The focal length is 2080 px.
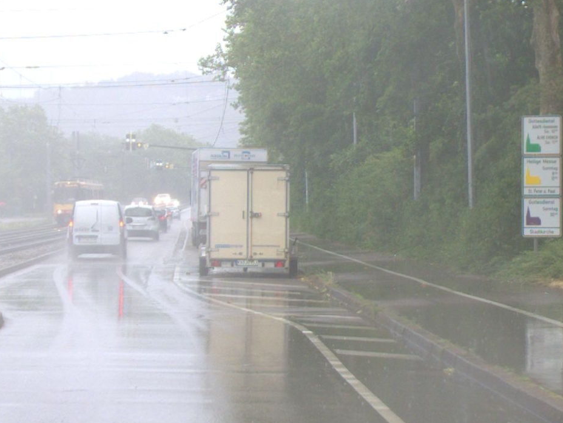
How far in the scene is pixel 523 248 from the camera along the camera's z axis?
40736mm

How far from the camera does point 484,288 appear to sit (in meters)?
39.4

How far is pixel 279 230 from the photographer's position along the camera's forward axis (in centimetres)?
4807

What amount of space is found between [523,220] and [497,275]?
1.47 m

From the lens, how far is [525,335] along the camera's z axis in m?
39.4

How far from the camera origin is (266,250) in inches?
1893

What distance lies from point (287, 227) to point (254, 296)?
1.76 metres

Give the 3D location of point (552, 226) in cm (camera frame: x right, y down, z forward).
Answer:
(510, 30, 3930)

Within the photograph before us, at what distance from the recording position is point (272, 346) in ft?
158

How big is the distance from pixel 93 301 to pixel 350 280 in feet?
69.6

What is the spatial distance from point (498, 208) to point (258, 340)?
6808mm

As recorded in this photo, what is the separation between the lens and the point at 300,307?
48.1m

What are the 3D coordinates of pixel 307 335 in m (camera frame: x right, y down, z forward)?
(0.59, 2.85, 48.03)

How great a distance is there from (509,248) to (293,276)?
26.6 ft

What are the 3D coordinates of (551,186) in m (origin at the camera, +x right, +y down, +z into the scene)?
(5.08, -0.46, 39.32)

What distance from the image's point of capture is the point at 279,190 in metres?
48.0

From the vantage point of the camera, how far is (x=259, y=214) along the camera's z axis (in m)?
48.1

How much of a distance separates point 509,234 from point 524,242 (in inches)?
17.2
